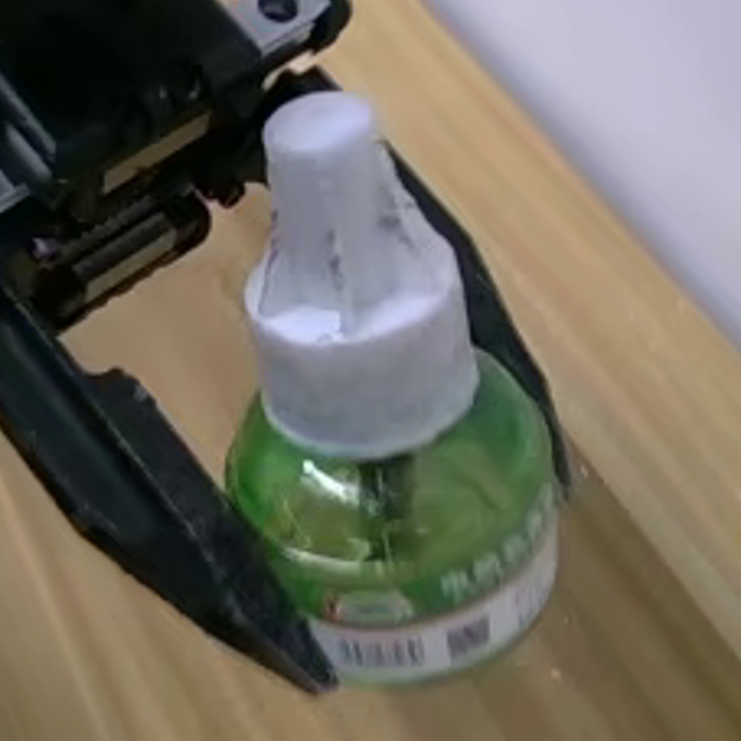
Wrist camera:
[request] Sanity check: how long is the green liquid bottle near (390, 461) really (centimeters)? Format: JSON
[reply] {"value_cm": 6.3}
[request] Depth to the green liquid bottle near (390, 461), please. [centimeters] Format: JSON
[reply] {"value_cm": 16.3}
